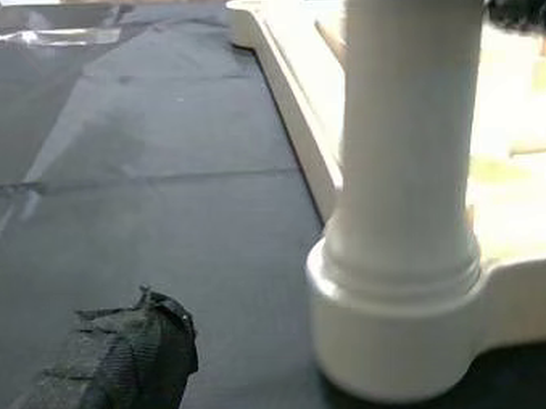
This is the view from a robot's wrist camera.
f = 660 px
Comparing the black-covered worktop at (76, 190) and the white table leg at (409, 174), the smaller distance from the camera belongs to the white table leg.
